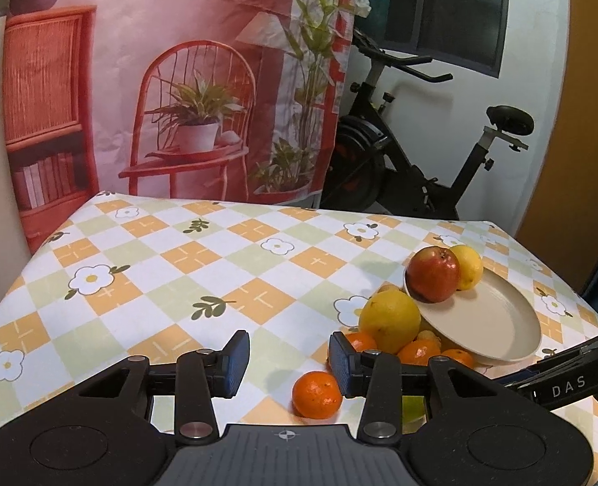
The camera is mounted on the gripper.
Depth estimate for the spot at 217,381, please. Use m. Around 0.10 metres
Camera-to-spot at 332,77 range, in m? Around 1.16 metres
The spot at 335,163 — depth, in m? Around 1.47 metres
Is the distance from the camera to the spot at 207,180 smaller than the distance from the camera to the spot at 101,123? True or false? False
